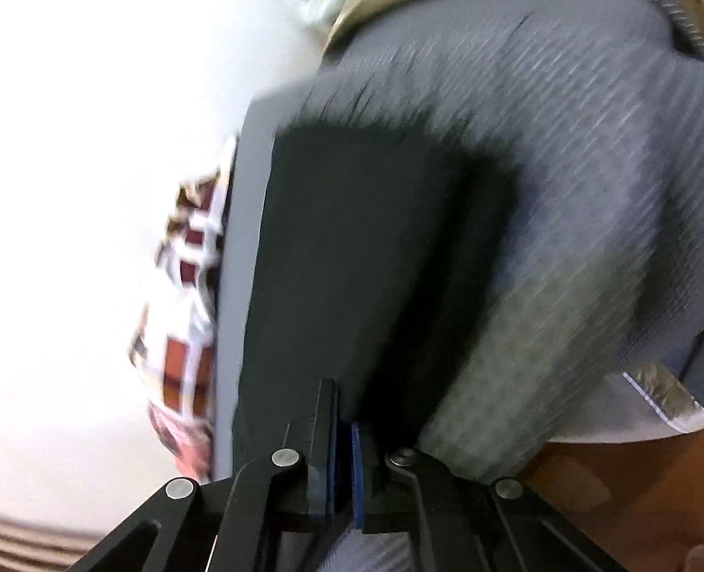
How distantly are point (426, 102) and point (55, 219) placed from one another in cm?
77.3

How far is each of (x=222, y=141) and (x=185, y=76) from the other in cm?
16.2

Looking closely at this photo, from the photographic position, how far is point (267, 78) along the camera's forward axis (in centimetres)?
57.9

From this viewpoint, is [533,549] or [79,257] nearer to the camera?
[533,549]

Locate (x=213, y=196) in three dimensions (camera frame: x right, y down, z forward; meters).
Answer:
(-0.231, -0.152, 0.529)

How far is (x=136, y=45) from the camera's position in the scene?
1.450ft

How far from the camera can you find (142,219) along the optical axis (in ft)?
1.98

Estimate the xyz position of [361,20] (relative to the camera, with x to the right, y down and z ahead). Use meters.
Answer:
(0.011, -0.262, 0.263)

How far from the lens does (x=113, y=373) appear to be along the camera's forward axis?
2.321ft

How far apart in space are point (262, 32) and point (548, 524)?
76.3 centimetres

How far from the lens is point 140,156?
55.0cm

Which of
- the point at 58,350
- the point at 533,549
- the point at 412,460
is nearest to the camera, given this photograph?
the point at 533,549

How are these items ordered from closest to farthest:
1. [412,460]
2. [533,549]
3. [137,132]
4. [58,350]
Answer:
[533,549], [412,460], [137,132], [58,350]

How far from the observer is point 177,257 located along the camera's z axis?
588mm

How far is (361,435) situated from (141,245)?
2.333 feet

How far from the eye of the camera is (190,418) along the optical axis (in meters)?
0.61

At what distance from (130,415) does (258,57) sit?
96.1 centimetres

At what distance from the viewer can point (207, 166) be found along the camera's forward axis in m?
0.61

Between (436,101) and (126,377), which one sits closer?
(436,101)

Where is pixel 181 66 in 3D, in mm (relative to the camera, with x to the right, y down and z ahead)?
(-323, -429, 502)

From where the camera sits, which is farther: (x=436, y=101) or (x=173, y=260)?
(x=173, y=260)

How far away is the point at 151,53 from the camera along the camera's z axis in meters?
0.46

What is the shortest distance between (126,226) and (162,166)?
14.8cm
